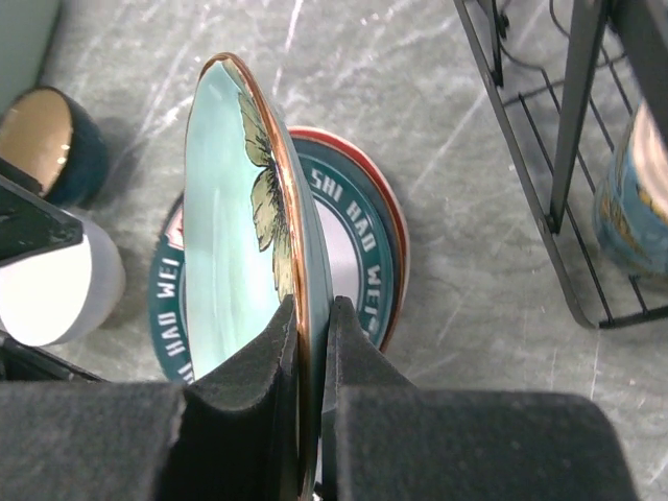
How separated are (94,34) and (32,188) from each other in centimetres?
31.0

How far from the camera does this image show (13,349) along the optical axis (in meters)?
0.48

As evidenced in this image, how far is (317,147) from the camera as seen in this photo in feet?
1.08

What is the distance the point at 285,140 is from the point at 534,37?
0.27m

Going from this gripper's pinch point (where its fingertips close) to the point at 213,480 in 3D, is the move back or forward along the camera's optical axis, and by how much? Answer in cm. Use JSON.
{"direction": "back", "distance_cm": 10.6}

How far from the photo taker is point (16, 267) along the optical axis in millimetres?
411

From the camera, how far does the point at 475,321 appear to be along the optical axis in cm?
30.4

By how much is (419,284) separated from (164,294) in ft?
0.66

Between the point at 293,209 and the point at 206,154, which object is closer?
the point at 293,209

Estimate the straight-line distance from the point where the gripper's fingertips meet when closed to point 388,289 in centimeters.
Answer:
14.7

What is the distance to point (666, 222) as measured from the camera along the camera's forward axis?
0.17 m

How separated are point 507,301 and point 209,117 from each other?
0.22 m

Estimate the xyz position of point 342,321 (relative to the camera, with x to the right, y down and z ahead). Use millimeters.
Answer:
(2, 18, 115)

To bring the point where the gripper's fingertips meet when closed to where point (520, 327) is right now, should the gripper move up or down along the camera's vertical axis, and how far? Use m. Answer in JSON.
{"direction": "down", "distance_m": 0.032}

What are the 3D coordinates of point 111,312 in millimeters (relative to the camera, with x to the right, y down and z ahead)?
(-214, 59, 435)

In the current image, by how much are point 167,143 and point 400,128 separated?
0.23 metres

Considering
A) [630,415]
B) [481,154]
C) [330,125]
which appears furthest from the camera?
[330,125]

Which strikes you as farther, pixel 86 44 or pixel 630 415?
pixel 86 44

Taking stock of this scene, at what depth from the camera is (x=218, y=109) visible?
20.0 cm

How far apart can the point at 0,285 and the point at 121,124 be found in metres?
0.19

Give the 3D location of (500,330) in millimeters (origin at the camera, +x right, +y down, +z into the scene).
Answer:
(110, 52, 297)

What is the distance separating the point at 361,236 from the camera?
30.3 cm

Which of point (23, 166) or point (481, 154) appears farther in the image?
point (23, 166)

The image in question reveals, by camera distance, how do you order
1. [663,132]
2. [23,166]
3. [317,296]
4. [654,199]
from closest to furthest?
[663,132] < [317,296] < [654,199] < [23,166]

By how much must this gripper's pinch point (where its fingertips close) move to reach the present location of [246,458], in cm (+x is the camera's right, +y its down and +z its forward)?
(-0.5, 0.6, -9.7)

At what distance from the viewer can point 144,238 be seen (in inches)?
17.10

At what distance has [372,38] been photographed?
1.222 ft
